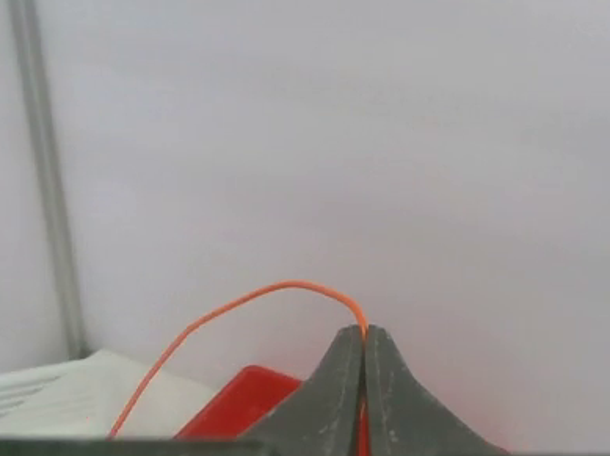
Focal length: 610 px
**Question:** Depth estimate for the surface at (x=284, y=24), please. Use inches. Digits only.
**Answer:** 30.7

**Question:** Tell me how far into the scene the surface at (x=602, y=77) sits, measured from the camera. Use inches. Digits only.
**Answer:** 24.8

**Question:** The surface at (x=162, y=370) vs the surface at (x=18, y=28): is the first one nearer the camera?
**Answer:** No

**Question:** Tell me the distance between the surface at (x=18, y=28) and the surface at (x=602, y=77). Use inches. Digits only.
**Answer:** 31.3

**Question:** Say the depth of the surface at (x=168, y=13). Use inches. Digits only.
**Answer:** 33.5

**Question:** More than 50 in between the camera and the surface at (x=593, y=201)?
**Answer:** No

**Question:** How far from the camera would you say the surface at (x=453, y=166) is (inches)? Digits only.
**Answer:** 29.2

